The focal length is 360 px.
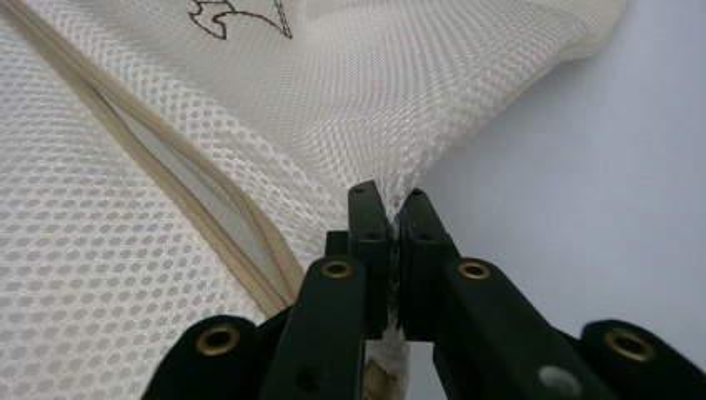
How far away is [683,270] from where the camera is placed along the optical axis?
16.6 centimetres

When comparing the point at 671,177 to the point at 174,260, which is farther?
the point at 671,177

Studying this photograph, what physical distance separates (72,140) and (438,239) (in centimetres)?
17.6

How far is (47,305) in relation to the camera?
0.392 feet

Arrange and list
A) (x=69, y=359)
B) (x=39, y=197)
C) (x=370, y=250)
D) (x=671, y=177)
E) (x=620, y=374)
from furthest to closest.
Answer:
(x=671, y=177) > (x=39, y=197) > (x=69, y=359) > (x=370, y=250) > (x=620, y=374)

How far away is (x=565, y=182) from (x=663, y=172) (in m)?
0.05

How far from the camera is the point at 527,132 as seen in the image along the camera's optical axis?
0.21m

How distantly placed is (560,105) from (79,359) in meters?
0.26

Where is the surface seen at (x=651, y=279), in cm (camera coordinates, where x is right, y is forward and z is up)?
(13.7, 16.5, -3.6)

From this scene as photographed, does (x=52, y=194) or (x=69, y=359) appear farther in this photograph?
(x=52, y=194)

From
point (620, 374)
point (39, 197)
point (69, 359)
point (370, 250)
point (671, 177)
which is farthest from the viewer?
point (671, 177)

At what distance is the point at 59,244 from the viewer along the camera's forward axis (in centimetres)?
13.3

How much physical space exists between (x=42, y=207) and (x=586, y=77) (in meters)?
0.30

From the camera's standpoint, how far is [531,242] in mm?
177

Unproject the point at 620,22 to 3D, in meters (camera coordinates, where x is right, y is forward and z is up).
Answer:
(0.188, 0.252, 0.124)

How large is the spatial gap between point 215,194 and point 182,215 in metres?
0.01

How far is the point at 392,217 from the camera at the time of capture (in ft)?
0.32

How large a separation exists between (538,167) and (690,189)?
7.5 cm

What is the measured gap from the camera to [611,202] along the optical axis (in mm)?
185

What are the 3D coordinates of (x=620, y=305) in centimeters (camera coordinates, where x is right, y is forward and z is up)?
(11.9, 16.0, -4.7)

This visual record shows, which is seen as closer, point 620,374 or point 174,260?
point 620,374

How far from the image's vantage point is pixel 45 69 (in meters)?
0.18

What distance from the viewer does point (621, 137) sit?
0.20m
